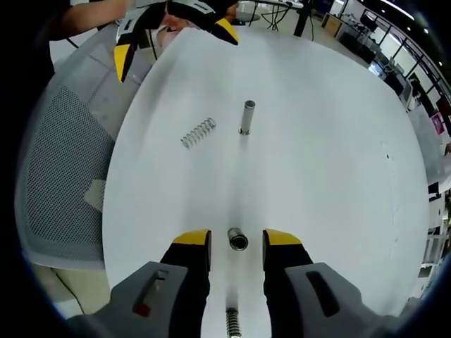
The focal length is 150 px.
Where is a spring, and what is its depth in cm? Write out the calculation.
Position in the image: (207, 126)
Edges: (183, 144), (214, 120)
Apparent size = sqrt((214 - 183)**2 + (144 - 120)**2) = 39 px
True size ~ 5.5 cm
Distance = focal length * true size / apparent size = 150 * 5.5 / 39 = 21.2 cm
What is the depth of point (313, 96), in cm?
24.3
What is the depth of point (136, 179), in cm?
17.4
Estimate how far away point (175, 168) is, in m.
0.18
